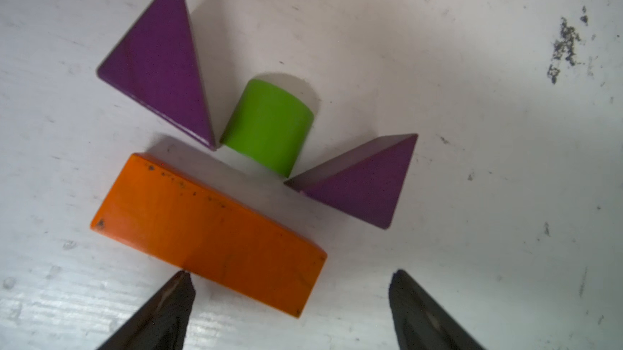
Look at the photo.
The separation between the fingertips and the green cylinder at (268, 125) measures 60 mm.
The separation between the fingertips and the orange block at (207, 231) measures 39 mm.
